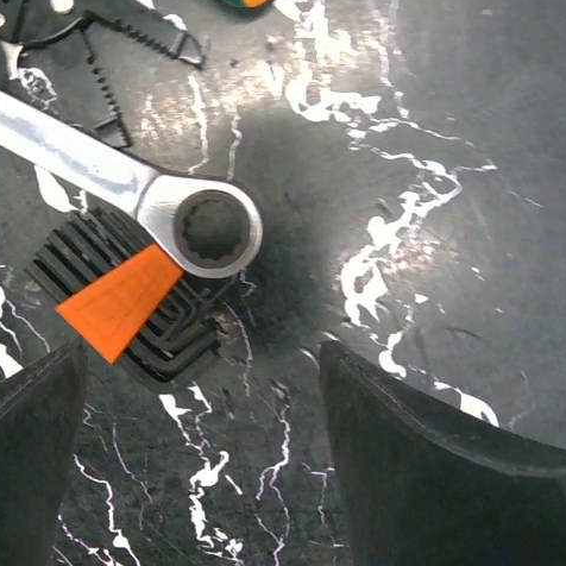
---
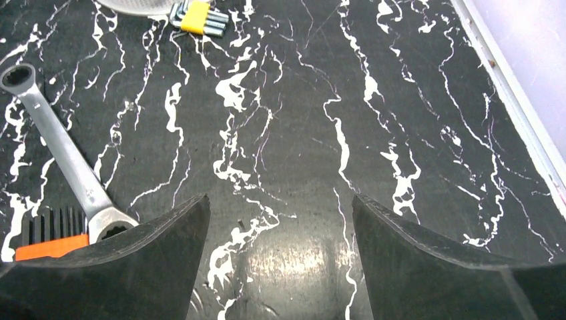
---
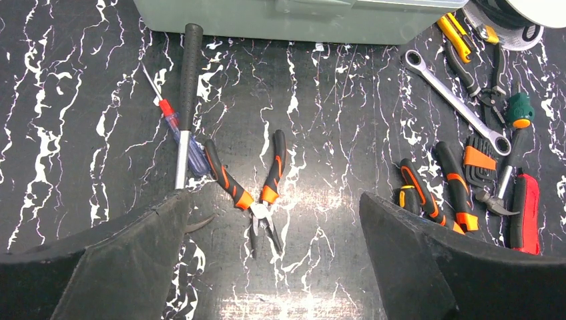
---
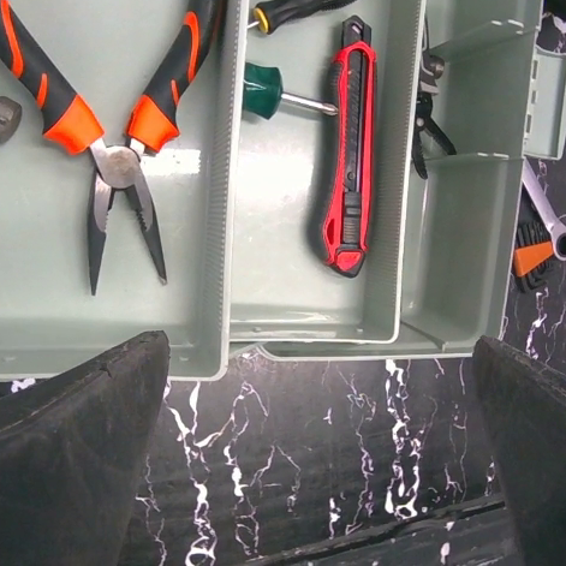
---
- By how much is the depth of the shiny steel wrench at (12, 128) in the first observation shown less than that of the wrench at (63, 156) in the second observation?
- 4.7 centimetres
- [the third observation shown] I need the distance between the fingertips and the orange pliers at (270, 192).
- 20.2 centimetres
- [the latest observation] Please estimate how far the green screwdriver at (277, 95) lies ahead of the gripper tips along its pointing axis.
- 18.4 centimetres
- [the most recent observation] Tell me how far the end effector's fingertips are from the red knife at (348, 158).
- 20.3 centimetres
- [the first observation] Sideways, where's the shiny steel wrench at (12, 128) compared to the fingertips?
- left by 6.8 centimetres
